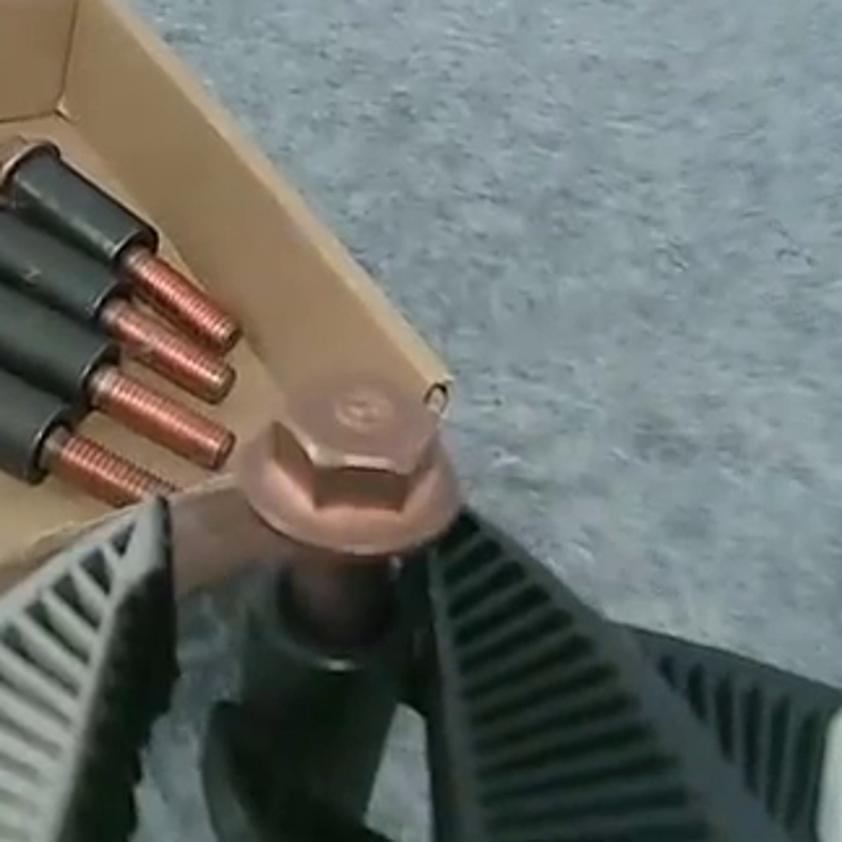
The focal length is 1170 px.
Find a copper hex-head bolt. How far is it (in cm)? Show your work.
Position in the image: (350, 475)
Edges: (285, 536), (449, 463)
Apparent size = √((449 - 285)² + (536 - 463)²) = 180 px
Real size ≈ 1.9 cm
Distance = focal length · real size / apparent size = 1170 · 1.9 / 180 = 12.3 cm
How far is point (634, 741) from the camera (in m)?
0.09
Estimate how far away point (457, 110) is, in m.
0.45
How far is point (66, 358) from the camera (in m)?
0.30
